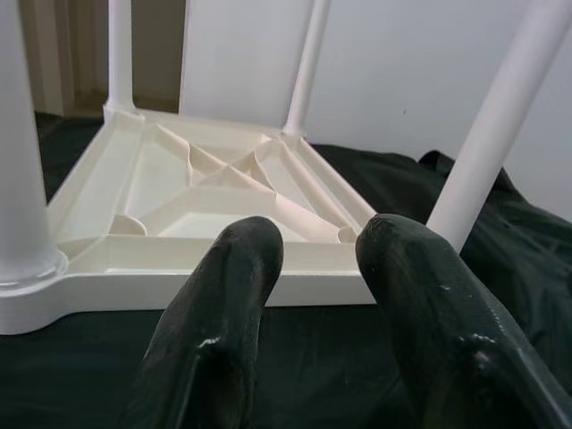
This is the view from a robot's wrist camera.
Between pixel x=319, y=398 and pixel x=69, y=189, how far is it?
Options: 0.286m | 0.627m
0.286m
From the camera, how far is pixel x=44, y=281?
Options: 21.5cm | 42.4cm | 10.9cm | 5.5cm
21.5cm
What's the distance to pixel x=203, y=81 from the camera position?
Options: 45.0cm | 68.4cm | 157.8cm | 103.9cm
68.4cm
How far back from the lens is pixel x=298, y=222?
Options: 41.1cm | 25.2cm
41.1cm
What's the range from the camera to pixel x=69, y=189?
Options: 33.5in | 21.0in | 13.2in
13.2in
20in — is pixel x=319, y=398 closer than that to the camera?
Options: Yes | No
Yes
